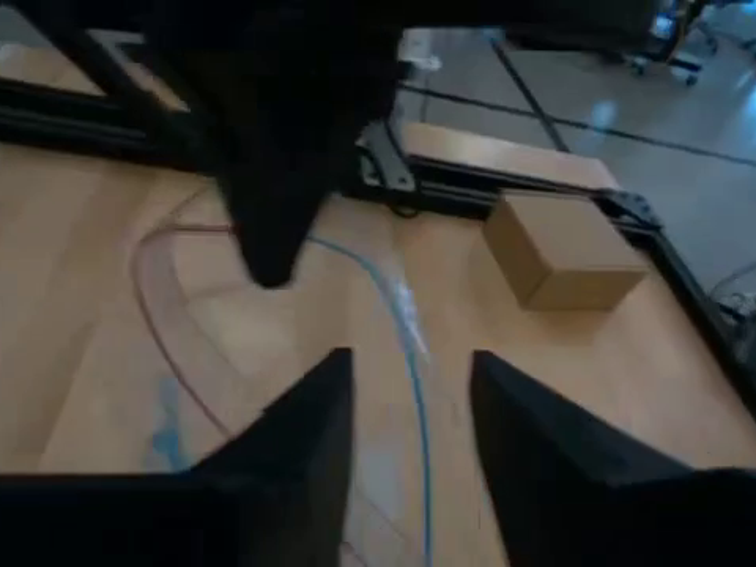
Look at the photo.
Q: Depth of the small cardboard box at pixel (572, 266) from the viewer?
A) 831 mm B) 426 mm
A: B)
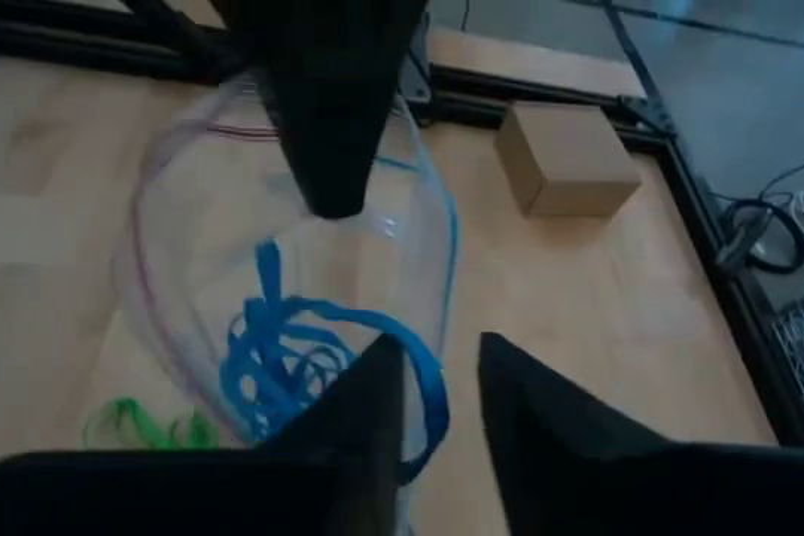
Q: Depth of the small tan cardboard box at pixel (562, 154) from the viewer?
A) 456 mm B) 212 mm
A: A)
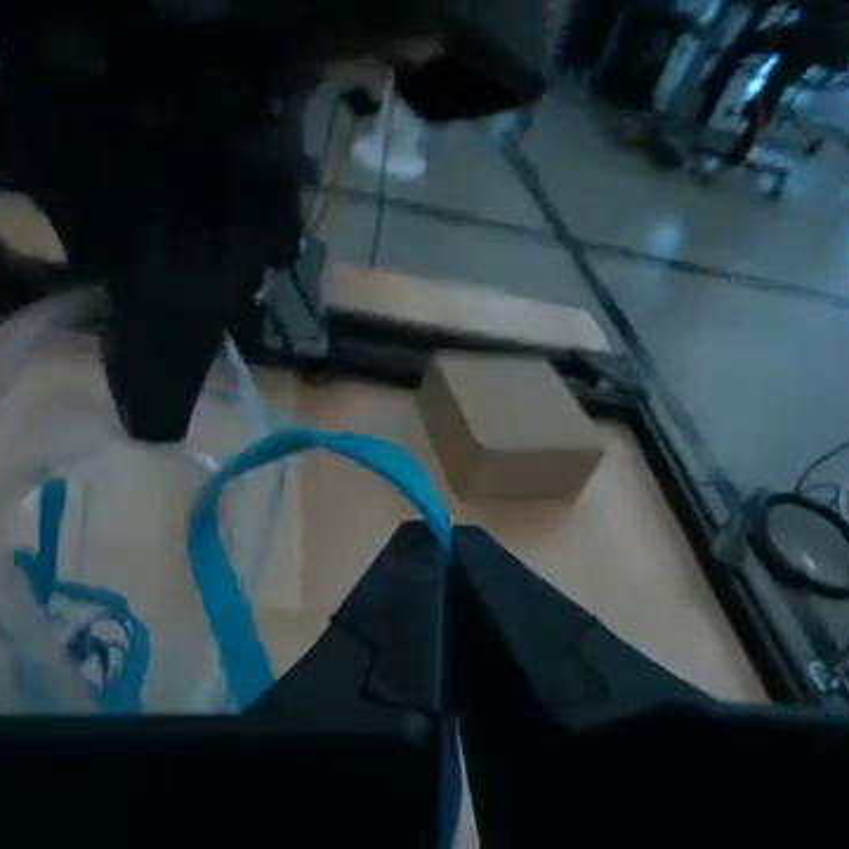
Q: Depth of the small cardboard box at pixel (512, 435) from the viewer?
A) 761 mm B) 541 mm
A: B)
